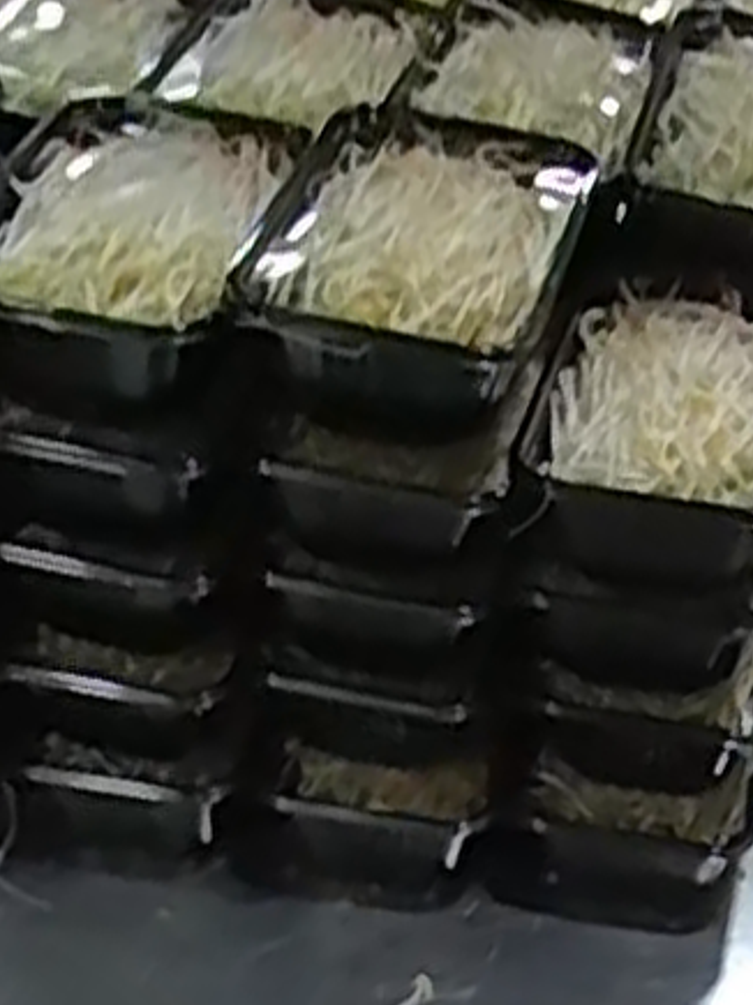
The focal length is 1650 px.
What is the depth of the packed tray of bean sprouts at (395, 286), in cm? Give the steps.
Edges: (460, 122), (358, 414)
True size ≈ 13.1 cm
Size in pixels = √((460 - 358)² + (414 - 122)²) = 309 px
Distance from the camera = focal length · true size / size in pixels = 1650 · 13.1 / 309 = 70.0 cm
